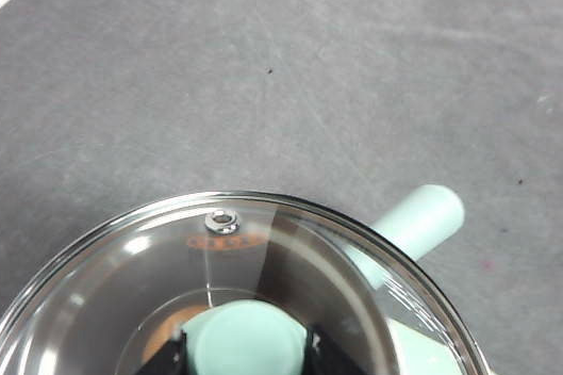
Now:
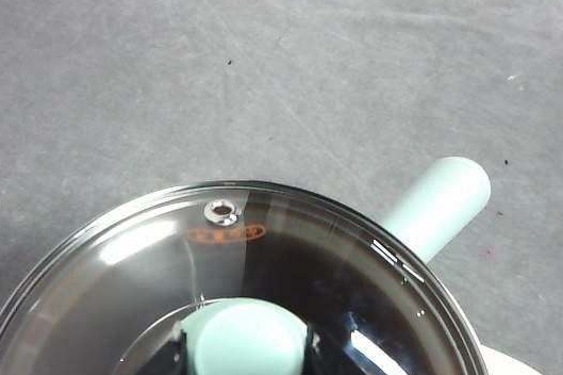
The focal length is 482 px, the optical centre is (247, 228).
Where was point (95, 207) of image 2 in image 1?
[139, 195]
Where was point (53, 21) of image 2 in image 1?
[120, 27]
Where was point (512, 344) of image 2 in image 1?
[494, 351]
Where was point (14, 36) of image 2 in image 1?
[85, 39]
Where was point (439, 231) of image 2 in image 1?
[409, 246]
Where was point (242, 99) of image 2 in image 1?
[276, 106]
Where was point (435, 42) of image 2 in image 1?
[470, 59]
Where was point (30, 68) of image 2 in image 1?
[96, 69]
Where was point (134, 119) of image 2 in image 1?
[180, 120]
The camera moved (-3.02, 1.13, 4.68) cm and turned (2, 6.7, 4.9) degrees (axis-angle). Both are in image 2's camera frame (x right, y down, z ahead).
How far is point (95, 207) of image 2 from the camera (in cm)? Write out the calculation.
Match in image 1: (139, 195)
Lens distortion: small
Corrected for the turn = (139, 195) rotated by (-2, -6.7, -4.9) degrees = (76, 223)
Shift in x = 76 − 95 = -19 px
Pixels from centre = 76 − 247 = -171 px
Depth = (focal length × move right − pixels from centre × move ahead) / shift = (482 × (-3.02) − (-171) × 4.68) / (-19) = (-1455.64 − (-800.28)) / (-19) = -655.36 / (-19) = 34.5 cm
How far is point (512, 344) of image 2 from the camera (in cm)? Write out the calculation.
Match in image 1: (494, 351)
Lens distortion: small
Corrected for the turn = (494, 351) rotated by (-2, -6.7, -4.9) degrees = (438, 344)
Shift in x = 438 − 512 = -74 px
Pixels from centre = 438 − 247 = 191 px
Depth = (focal length × move right − pixels from centre × move ahead) / shift = (482 × (-3.02) − 191 × 4.68) / (-74) = (-1455.64 − 893.88) / (-74) = -2349.52 / (-74) = 31.8 cm
